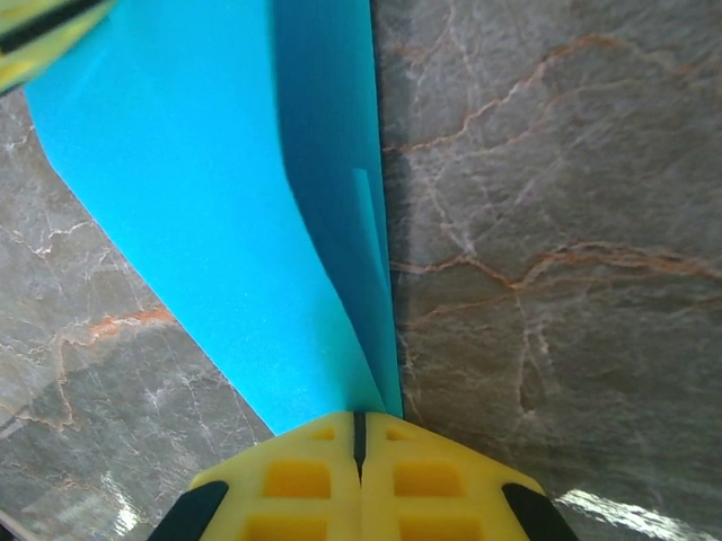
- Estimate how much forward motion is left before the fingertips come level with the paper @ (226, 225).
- The paper @ (226, 225): 0.012m.
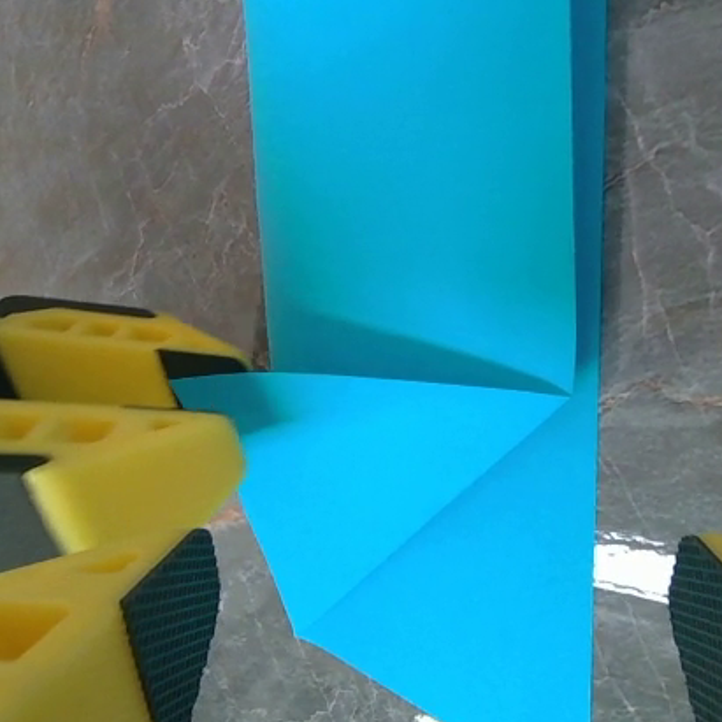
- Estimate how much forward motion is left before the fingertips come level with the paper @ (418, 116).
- The paper @ (418, 116): 0.072m.
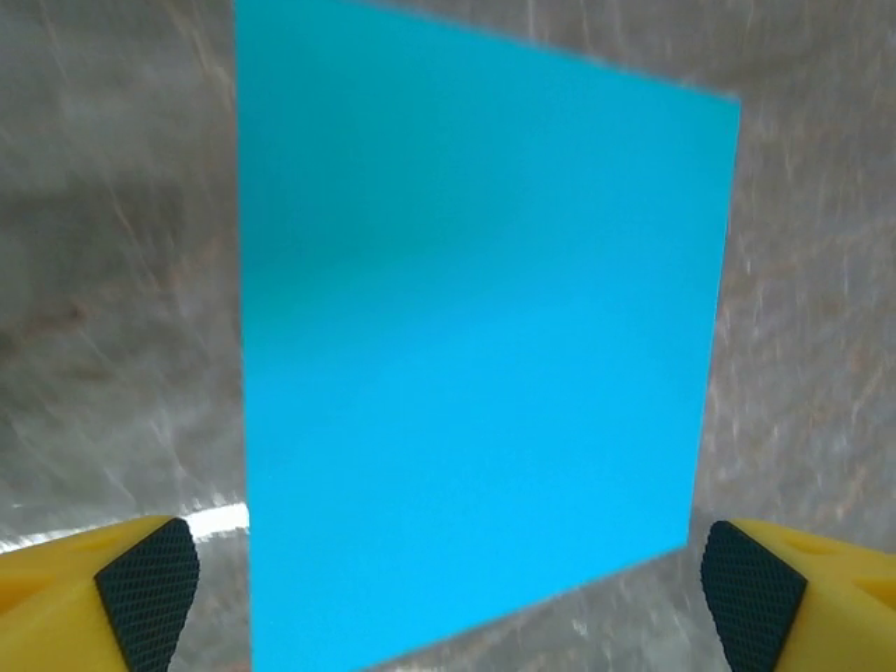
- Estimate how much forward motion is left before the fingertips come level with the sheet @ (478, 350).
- The sheet @ (478, 350): 0.083m.
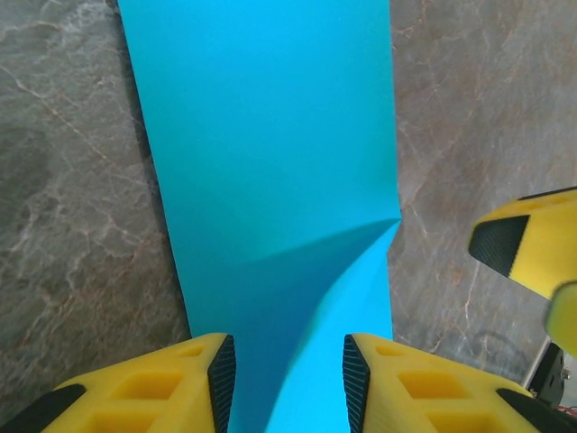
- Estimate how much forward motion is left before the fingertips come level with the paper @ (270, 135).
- The paper @ (270, 135): 0.039m.
